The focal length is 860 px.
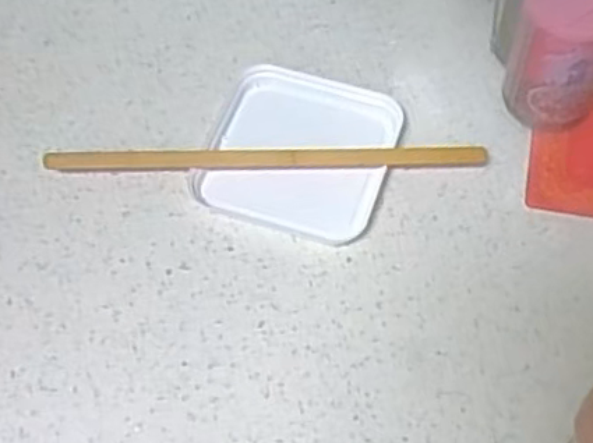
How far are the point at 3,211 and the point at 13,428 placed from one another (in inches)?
6.02

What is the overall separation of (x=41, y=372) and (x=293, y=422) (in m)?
0.156

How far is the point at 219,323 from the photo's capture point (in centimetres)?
54.1

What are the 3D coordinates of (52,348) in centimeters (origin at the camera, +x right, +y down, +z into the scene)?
(-15.0, 7.9, 53.9)

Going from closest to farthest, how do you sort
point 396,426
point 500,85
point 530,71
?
point 396,426
point 530,71
point 500,85

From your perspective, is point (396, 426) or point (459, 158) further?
point (459, 158)

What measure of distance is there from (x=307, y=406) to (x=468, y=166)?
0.191 m

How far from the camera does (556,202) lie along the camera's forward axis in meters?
0.568

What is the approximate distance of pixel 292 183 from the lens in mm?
577

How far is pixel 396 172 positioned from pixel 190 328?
0.175 meters

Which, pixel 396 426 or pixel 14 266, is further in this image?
pixel 14 266

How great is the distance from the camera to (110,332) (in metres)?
0.542

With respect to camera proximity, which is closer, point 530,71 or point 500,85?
point 530,71

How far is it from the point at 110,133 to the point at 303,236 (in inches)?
6.35

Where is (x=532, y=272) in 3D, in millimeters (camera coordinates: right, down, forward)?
(153, 33, 548)

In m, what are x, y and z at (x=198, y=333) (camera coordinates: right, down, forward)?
(-0.060, 0.070, 0.539)

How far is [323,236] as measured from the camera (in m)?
0.566

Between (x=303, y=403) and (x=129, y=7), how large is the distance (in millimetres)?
345

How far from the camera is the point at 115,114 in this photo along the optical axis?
626 mm

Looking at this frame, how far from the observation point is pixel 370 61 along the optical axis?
63.8 centimetres

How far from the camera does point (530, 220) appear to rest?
0.565m

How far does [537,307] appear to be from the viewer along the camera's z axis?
0.535 meters

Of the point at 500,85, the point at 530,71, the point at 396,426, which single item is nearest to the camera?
the point at 396,426
